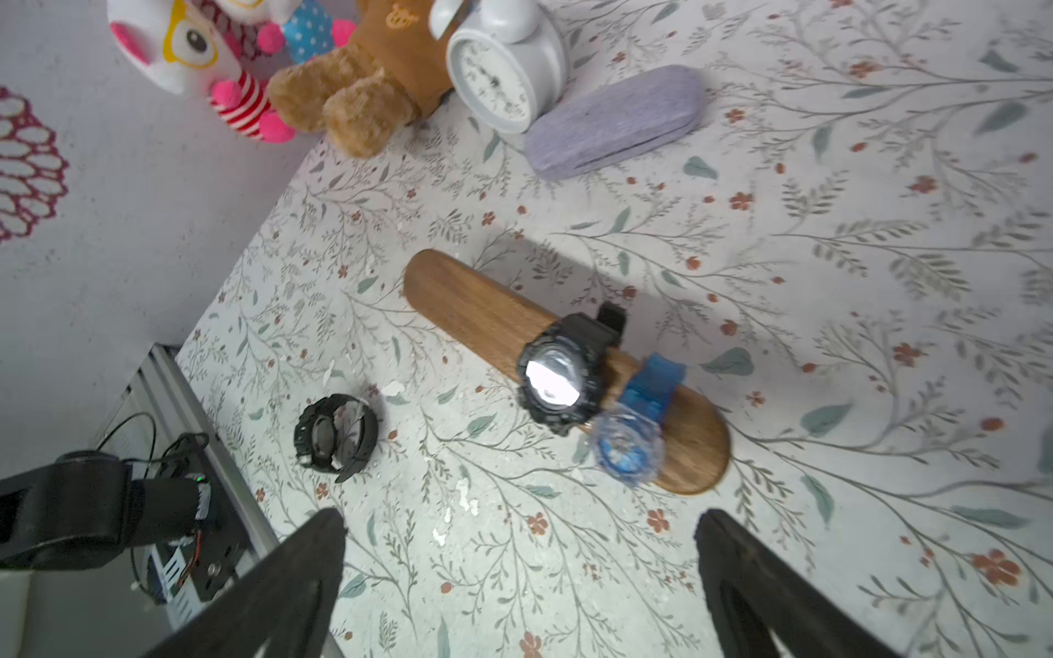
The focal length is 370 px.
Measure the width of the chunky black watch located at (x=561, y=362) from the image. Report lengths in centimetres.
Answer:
4.9 centimetres.
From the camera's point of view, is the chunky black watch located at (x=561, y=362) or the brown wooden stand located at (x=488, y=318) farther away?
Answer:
The brown wooden stand.
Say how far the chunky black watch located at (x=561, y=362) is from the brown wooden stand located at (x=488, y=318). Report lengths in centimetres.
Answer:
7.1 centimetres.
